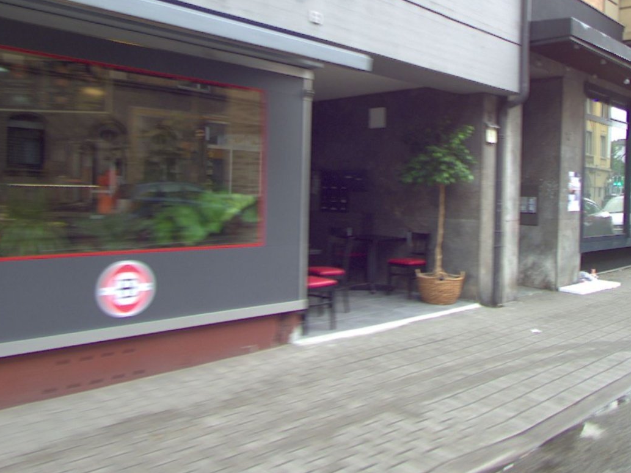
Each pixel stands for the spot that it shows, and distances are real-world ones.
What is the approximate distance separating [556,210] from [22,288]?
775cm

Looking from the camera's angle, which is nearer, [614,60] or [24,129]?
[614,60]

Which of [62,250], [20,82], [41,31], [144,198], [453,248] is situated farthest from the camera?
[453,248]

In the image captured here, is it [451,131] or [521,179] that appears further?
[521,179]

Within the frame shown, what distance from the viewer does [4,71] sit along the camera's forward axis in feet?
23.0

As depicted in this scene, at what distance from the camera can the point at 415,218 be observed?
8635 mm

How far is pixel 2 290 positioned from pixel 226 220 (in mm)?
2342

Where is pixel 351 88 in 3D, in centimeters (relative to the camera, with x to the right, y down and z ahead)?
(54, -213, 892)

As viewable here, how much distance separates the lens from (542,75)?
9293 mm

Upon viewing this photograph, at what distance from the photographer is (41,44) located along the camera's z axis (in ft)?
12.6

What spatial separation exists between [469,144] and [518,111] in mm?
874

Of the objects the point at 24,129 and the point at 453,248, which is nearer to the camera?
the point at 453,248

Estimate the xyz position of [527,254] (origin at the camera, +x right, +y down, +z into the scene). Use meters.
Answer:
(3.37, 0.26, 9.63)

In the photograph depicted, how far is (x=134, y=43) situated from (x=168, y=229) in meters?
1.39

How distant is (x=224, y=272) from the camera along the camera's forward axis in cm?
495

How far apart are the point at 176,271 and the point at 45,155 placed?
6820 millimetres

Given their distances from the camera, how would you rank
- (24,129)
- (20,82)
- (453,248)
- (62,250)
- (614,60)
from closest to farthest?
(62,250), (20,82), (453,248), (614,60), (24,129)

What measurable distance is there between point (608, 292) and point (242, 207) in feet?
20.9

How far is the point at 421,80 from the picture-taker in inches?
282

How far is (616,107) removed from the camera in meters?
10.5

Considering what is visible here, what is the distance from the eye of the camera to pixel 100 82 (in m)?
7.12

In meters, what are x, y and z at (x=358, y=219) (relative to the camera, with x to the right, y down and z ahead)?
(0.66, -0.26, 9.40)

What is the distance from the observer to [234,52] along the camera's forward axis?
4837mm
